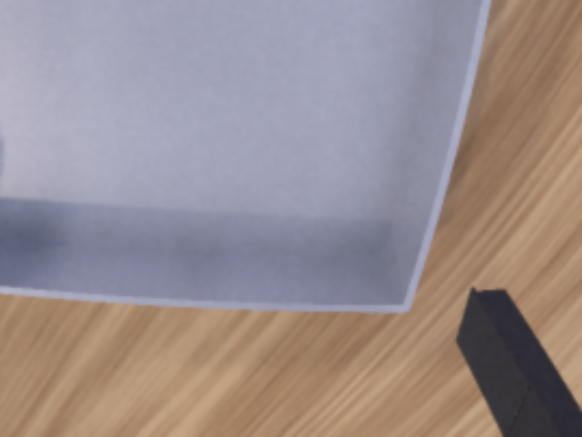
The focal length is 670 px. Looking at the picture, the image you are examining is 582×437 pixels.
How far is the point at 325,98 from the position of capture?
25.2 centimetres

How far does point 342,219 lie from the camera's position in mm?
281

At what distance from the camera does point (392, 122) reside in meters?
0.26

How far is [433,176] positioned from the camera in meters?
0.25

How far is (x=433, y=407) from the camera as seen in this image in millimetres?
360

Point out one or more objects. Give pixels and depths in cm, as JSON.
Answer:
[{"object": "tray", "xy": [189, 7], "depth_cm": 22.5}]

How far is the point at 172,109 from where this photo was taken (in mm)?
243

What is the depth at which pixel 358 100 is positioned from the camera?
25.5cm
